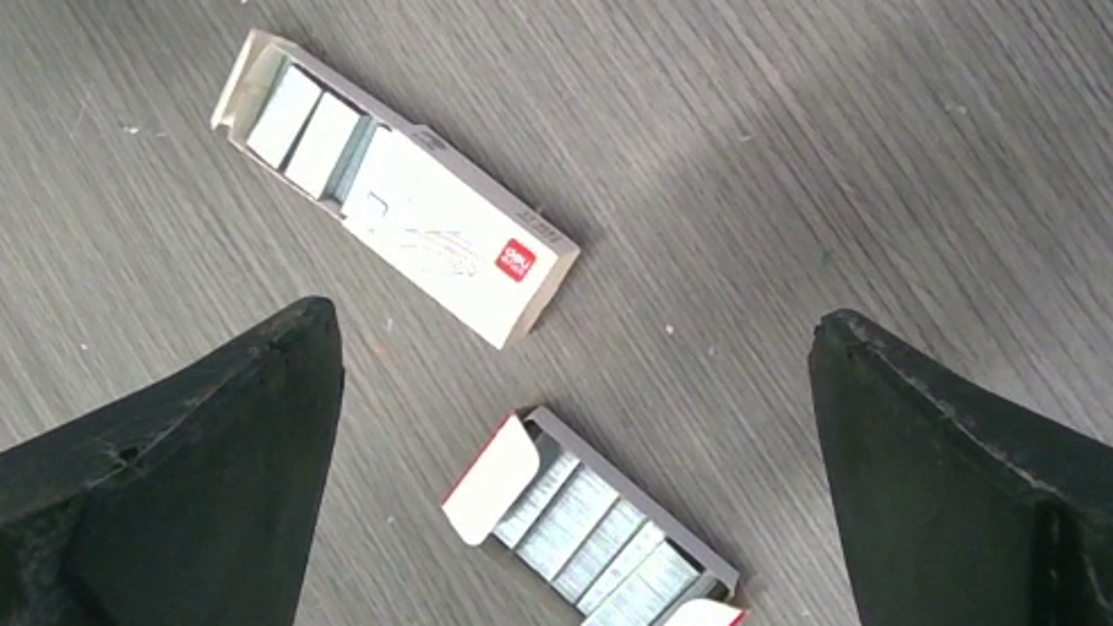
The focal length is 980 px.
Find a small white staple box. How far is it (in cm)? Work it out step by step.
Location: (427, 209)
Opposite edges: (350, 232), (429, 130)
Size in the image = √((429 − 350)² + (232 − 130)²) = 129 px
Real size ≈ 3.3 cm
Depth = focal length × real size ÷ size in the image = 980 × 3.3 ÷ 129 = 25.1 cm
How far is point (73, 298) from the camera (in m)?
0.307
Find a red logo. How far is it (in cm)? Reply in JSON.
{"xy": [515, 259], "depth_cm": 23.6}
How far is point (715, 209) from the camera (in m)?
0.239
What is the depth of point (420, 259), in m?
0.246
